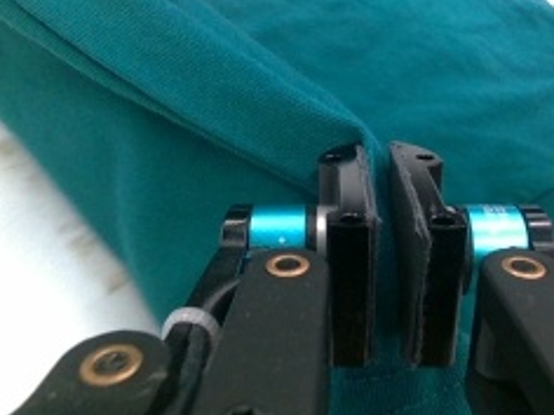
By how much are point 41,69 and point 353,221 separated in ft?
0.413

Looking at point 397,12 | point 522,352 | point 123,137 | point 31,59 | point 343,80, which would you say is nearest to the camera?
point 522,352

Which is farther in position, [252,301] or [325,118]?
[325,118]

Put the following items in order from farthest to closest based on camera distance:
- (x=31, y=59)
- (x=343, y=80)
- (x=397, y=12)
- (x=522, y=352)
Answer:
(x=397, y=12), (x=343, y=80), (x=31, y=59), (x=522, y=352)

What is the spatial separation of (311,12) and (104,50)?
5.62 inches

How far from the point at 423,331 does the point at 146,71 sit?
8.3 cm

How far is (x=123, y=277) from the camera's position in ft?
0.540

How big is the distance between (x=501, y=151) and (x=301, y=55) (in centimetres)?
9.5

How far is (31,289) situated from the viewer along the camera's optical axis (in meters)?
0.160

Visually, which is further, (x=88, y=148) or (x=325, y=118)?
(x=88, y=148)

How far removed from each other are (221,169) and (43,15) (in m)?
0.055

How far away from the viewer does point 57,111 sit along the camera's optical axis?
166 millimetres

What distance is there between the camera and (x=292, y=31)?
23.2 centimetres

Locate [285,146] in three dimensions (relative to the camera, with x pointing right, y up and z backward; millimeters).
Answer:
(2, 15, -123)

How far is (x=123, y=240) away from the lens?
15.9 cm

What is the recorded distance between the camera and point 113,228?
0.167m

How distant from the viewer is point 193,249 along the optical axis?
140 millimetres

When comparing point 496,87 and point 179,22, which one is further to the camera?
point 496,87

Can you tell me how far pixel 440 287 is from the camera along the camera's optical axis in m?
0.085

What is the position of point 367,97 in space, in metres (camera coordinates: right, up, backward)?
(0.039, 0.047, -0.213)

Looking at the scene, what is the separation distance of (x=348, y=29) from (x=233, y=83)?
134mm

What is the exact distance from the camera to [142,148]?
143 millimetres

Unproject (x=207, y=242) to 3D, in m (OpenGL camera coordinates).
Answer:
(-0.018, -0.009, -0.140)
